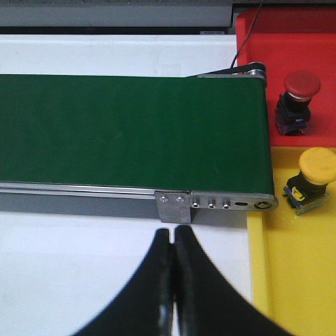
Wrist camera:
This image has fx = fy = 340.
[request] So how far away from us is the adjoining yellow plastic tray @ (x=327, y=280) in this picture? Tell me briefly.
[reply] Its depth is about 33.4 cm.
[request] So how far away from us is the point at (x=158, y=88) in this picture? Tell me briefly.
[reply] Its depth is about 39.2 cm.
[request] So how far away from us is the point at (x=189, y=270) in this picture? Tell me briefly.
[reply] Its depth is about 8.5 cm.
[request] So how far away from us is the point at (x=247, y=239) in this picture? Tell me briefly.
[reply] Its depth is about 36.5 cm.
